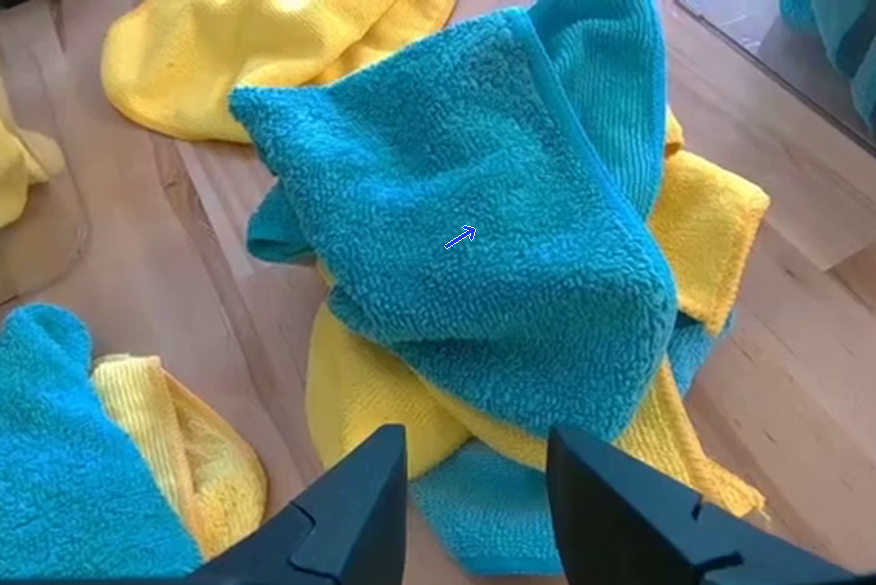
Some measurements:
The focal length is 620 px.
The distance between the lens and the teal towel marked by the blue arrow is 187 mm.
